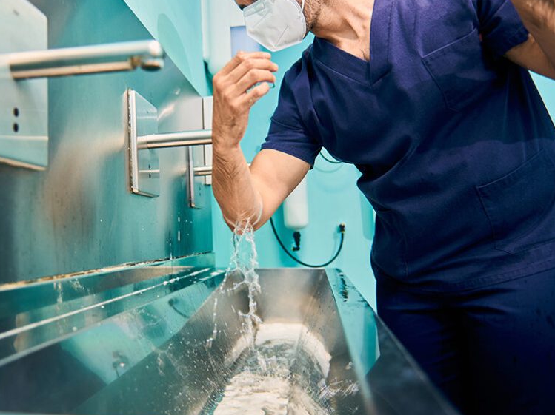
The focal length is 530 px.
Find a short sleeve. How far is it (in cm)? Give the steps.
Pixel: (293, 120)
Endpoints: (292, 66), (294, 157)
Span in the image = √((294 - 292)² + (157 - 66)²) = 91 px
Physical span ≈ 18.7 cm
Distance = focal length × physical span / span in the image = 530 × 18.7 / 91 = 108.9 cm
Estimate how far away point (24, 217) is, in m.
0.653
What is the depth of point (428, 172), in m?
0.883
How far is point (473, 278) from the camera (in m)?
0.852
